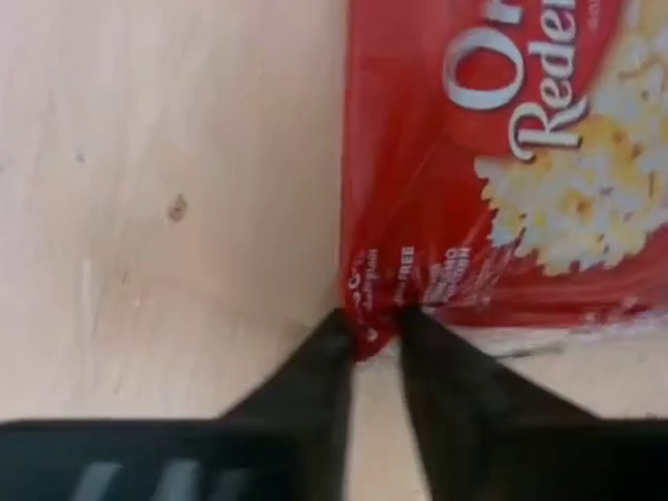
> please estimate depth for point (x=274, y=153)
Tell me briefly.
That's 8.3cm.
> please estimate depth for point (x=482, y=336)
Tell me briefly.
That's 10.1cm.
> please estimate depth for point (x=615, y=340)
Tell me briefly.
That's 10.5cm.
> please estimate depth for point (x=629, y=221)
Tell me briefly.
That's 9.4cm.
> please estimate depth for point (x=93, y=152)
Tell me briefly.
That's 7.9cm.
